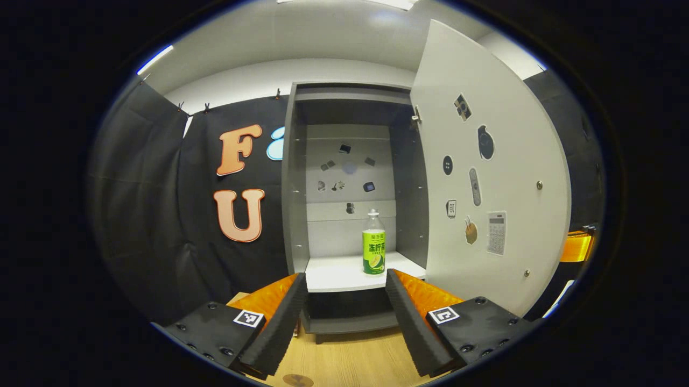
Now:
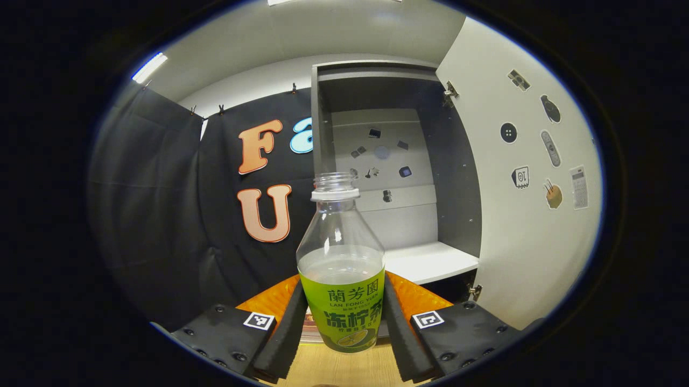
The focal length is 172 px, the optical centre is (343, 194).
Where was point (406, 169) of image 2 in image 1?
[370, 184]
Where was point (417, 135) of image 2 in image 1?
[385, 152]
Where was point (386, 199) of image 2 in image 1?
[349, 210]
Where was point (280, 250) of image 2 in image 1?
[251, 250]
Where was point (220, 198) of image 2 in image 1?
[198, 197]
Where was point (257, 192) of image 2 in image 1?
[233, 194]
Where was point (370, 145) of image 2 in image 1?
[339, 160]
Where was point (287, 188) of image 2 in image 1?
[261, 193]
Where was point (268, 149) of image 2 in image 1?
[246, 153]
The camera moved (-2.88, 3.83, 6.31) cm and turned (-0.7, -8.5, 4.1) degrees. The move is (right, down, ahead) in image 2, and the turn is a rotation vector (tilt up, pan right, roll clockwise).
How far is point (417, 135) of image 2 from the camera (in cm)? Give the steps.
Same point in image 1: (385, 152)
Lens distortion: too large to triangulate
Depth by eye ~ 60.9 cm
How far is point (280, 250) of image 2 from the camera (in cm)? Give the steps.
Same point in image 1: (251, 250)
Lens distortion: too large to triangulate
Depth by eye ~ 74.5 cm
